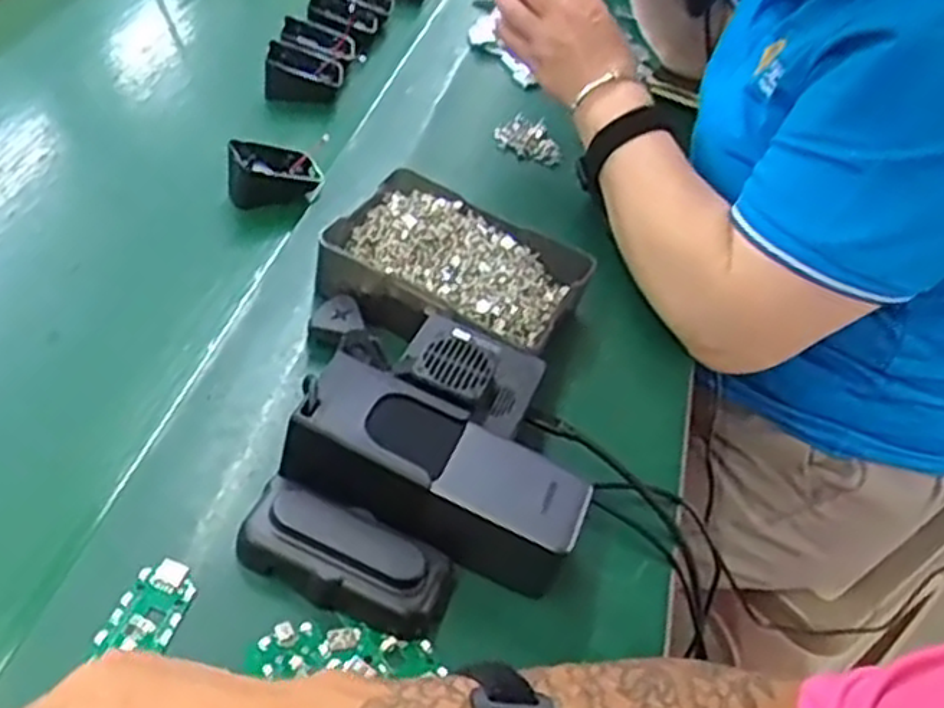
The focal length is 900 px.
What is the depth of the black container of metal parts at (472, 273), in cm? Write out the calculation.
Opposite edges: (333, 221), (557, 327)
True size ≈ 16.9 cm
Apparent size = √((557 - 333)² + (327 - 221)²) = 248 px
Distance = focal length × true size / apparent size = 900 × 16.9 / 248 = 61.3 cm
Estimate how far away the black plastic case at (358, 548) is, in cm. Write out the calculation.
Opposite edges: (244, 520), (448, 604)
True size ≈ 11.2 cm
Apparent size = √((448 - 244)² + (604 - 520)²) = 221 px
Distance = focal length × true size / apparent size = 900 × 11.2 / 221 = 45.6 cm
